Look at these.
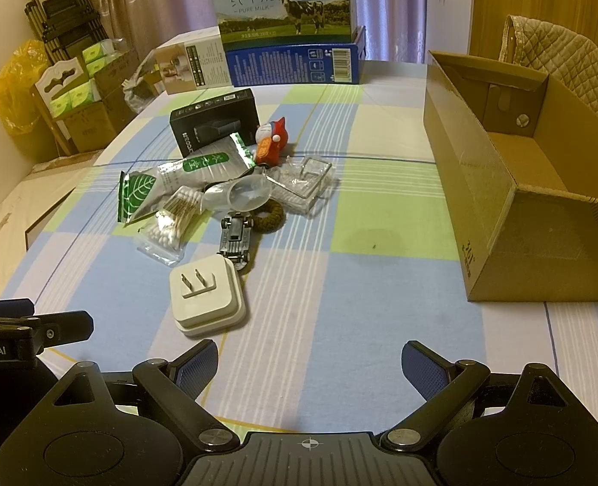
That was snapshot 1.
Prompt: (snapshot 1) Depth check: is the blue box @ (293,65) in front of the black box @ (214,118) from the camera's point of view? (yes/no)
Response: no

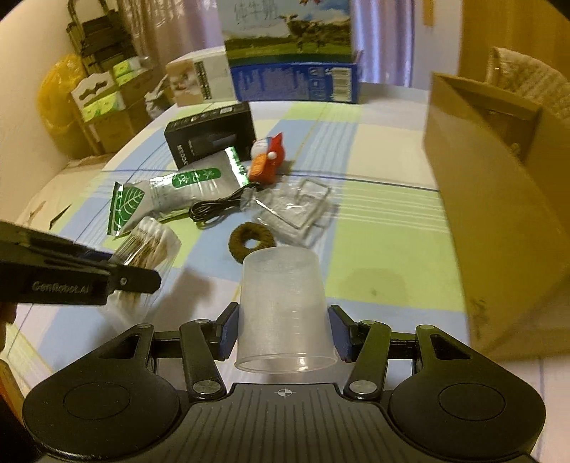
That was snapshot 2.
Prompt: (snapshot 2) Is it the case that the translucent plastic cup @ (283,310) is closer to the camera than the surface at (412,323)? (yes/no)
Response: yes

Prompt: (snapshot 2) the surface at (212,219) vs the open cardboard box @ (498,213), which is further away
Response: the surface at (212,219)

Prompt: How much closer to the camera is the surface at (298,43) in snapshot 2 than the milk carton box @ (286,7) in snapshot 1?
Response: 3.2 inches

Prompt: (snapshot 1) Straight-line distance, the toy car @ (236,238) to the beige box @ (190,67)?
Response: roughly 21.9 inches

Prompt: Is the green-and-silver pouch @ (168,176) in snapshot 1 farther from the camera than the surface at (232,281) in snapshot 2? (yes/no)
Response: yes

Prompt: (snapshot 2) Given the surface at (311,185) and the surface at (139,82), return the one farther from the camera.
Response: the surface at (139,82)

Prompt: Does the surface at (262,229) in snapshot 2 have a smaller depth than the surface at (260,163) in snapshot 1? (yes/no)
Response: yes

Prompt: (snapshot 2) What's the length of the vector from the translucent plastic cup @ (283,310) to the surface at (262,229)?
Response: roughly 5.9 inches

